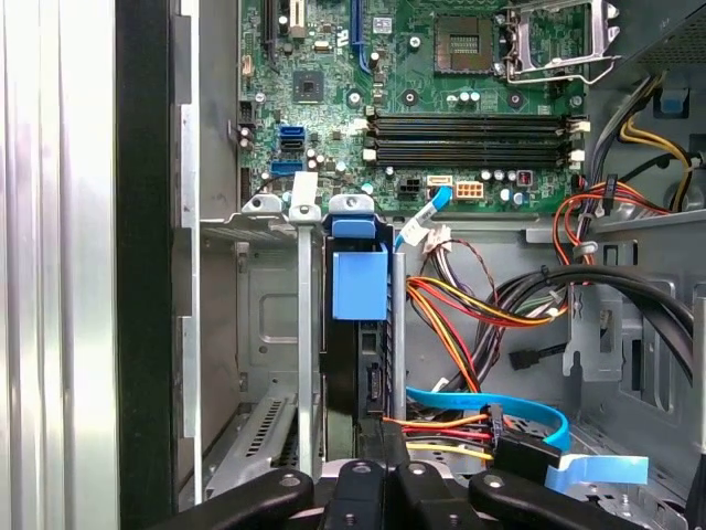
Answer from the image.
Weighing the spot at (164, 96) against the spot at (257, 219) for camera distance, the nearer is the spot at (164, 96).
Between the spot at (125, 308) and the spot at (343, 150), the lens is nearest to the spot at (125, 308).
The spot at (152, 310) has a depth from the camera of fifteen centimetres.
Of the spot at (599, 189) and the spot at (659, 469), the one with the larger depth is the spot at (599, 189).
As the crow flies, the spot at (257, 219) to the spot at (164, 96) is six centimetres.
